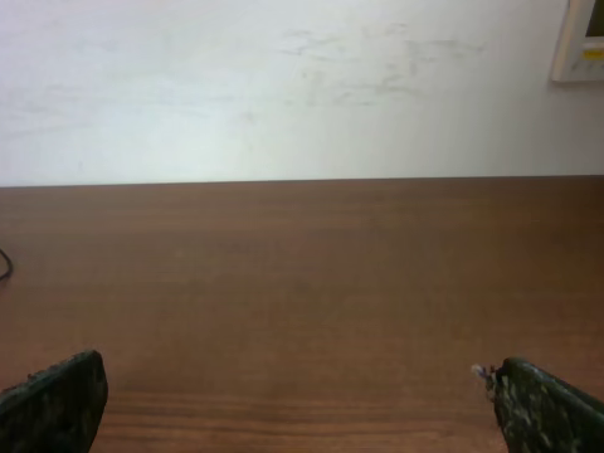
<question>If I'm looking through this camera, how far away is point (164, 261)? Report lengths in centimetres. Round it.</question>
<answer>approximately 45 centimetres</answer>
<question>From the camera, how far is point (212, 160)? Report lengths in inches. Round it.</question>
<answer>approximately 24 inches</answer>
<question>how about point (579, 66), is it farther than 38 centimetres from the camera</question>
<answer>yes</answer>
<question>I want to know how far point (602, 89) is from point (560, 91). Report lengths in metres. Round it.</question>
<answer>approximately 0.06 metres</answer>
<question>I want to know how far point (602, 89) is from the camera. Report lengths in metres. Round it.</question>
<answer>approximately 0.56 metres</answer>
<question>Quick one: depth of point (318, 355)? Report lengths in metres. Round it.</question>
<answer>approximately 0.33 metres</answer>
